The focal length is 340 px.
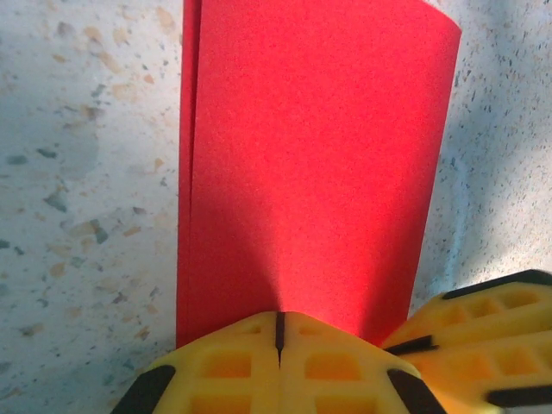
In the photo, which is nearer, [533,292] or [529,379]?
[529,379]

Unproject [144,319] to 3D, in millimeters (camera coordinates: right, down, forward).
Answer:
(-28, 24, 71)

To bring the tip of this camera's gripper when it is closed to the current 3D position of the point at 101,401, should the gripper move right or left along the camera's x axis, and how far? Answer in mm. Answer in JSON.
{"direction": "left", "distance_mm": 38}

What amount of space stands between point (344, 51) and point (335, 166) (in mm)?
30

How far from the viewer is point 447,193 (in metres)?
0.140

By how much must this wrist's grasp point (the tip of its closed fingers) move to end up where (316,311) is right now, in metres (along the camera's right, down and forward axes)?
(0.011, -0.002, 0.010)

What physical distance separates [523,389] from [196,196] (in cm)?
9.2

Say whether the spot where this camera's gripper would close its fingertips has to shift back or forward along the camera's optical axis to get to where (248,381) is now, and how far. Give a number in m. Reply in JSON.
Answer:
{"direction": "back", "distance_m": 0.034}

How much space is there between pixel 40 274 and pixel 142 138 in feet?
0.098

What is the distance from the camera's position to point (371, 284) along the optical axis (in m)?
0.118

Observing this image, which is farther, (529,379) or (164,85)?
(529,379)

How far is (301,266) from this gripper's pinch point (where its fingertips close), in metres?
0.018

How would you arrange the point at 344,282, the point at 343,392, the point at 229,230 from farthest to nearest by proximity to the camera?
the point at 344,282
the point at 229,230
the point at 343,392

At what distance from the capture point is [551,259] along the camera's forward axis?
0.270m

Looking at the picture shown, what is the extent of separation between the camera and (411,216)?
125 millimetres

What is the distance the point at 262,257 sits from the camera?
0.086m

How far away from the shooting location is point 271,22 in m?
0.073

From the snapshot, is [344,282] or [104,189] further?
[344,282]

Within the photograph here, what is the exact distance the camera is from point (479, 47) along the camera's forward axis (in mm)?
132

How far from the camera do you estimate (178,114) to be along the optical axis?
6.6 centimetres

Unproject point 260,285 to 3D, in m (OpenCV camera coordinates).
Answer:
(-0.004, 0.021, 0.087)

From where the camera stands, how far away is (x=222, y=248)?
78 millimetres

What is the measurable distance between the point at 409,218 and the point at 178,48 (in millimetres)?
98

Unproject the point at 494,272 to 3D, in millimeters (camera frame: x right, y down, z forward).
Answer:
(129, 39, 196)

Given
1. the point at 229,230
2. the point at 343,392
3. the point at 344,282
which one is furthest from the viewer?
the point at 344,282

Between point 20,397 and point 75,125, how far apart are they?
0.050m
